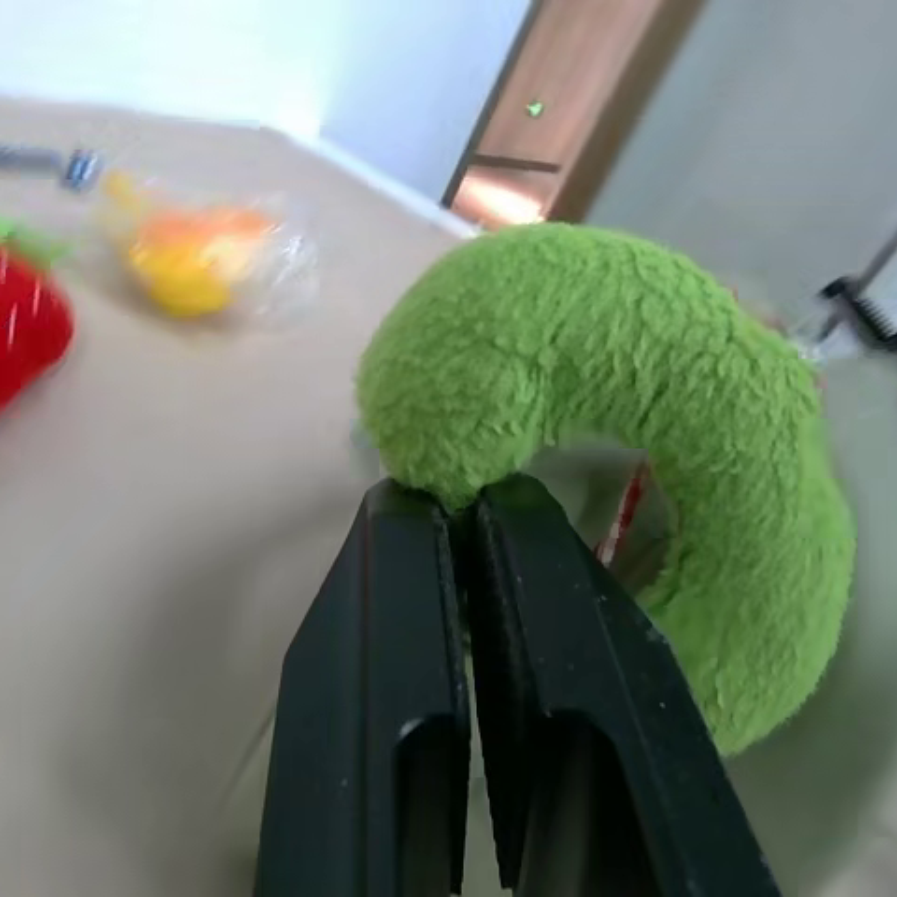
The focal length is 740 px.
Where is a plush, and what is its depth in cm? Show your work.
Pixel: (552, 335)
Edge pixels: (429, 272), (842, 619)
Span in pixels = √((842 - 429)² + (619 - 272)²) = 539 px
True span ≈ 6.4 cm
Distance from the camera = focal length × true span / span in pixels = 740 × 6.4 / 539 = 8.8 cm
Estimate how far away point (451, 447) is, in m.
0.084
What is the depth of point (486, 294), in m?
0.082
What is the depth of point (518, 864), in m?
0.065
